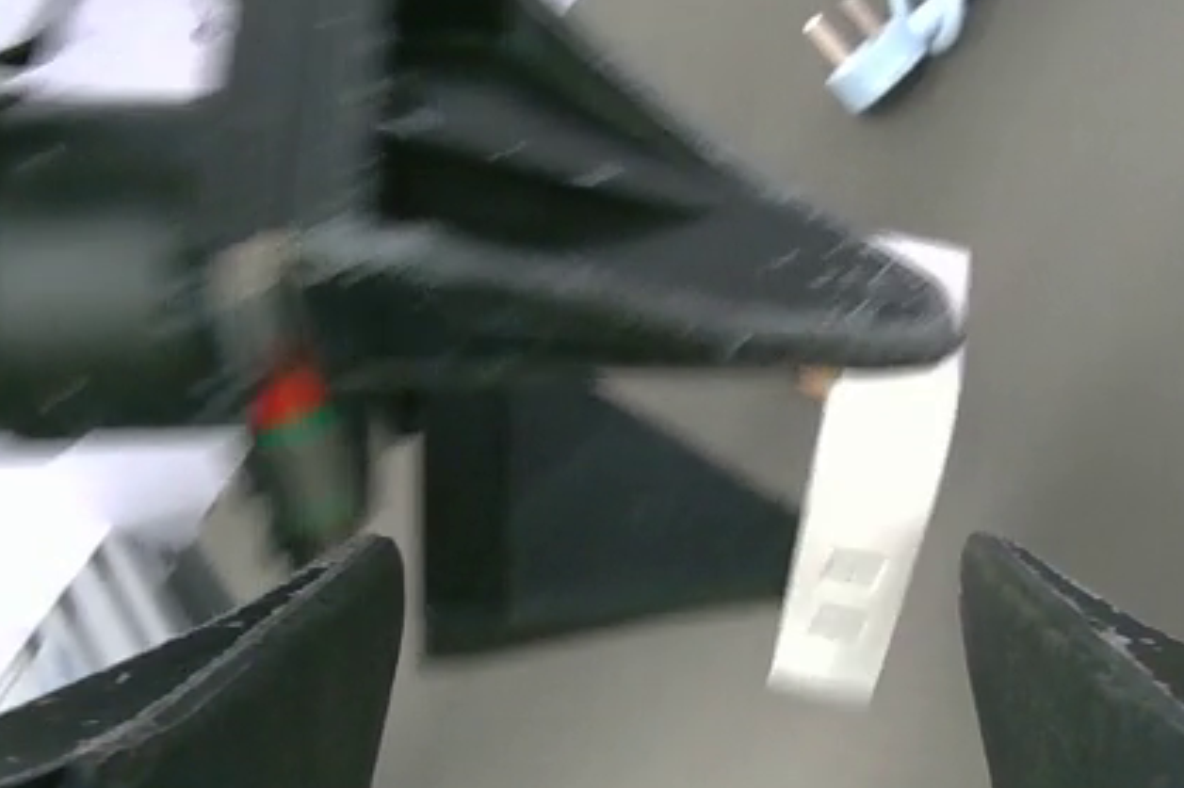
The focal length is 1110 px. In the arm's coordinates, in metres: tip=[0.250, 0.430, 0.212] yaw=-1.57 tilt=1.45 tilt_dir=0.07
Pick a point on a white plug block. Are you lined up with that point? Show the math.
White plug block: pixel (874, 501)
Where the gripper would land if it went straight down: (807, 643)
Gap right in the image: about 0.022 m
Gap up in the image: about 0.009 m
Image right, in the arm's axes = (cos(yaw), sin(yaw)) = (cos(-1.57), sin(-1.57)) = (0.001, -1.000)
Image up, in the arm's axes = (-sin(yaw), cos(yaw)) = (1.000, 0.001)
Move = gap right * image right + gap up * image up = 0.022 * (0.001, -1.000) + 0.009 * (1.000, 0.001) = (0.009, -0.022) m
Target = tip + move = (0.250, 0.430) + (0.009, -0.022) = (0.259, 0.408) m
Length of the move = sqrt(0.009^2 + (-0.022)^2) = 0.024 m
Lined up (within 0.02 m)? 0.024 >= 0.02, so no
